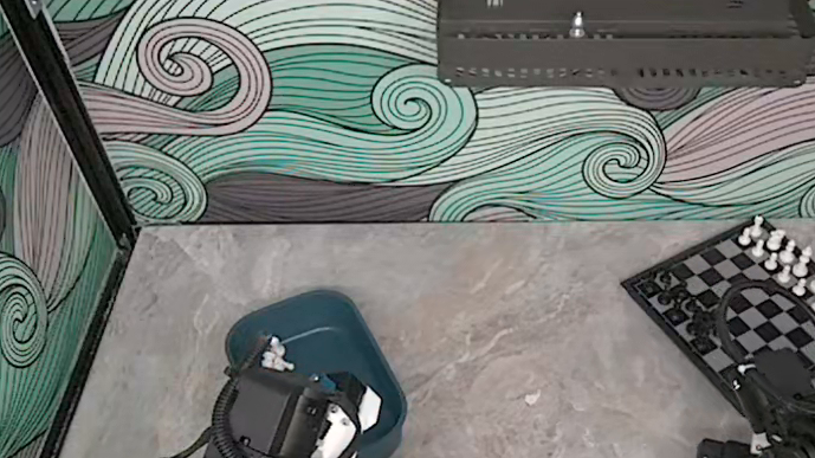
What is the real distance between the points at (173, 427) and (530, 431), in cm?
42.8
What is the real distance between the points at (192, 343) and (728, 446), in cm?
68.2
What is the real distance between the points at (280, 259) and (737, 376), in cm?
69.2
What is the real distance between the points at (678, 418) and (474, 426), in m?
0.25
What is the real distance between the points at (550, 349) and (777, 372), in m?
0.40
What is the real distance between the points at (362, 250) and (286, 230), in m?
0.12
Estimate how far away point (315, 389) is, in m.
0.60
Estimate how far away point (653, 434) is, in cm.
103.7
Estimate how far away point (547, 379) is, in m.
1.08
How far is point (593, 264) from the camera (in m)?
1.21
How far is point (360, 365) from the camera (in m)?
1.08
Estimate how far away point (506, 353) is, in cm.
110.7
